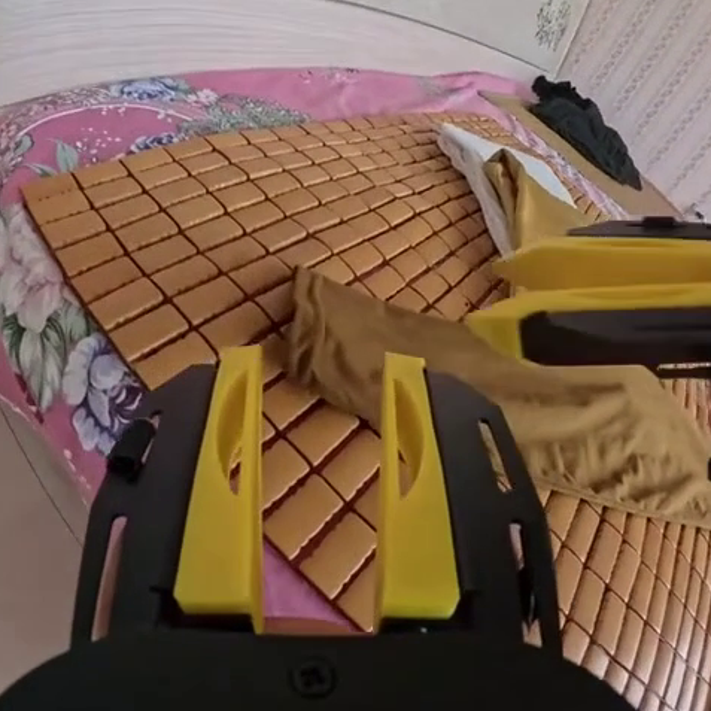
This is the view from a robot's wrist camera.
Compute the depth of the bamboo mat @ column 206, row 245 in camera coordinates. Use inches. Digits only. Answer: 9.3
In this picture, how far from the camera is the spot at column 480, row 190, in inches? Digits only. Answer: 16.1
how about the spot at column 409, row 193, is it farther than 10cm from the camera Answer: yes
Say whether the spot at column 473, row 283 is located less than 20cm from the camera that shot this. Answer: no
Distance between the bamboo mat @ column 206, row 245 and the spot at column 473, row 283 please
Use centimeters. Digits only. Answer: 20.2
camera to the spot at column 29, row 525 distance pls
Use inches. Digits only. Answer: 18.6
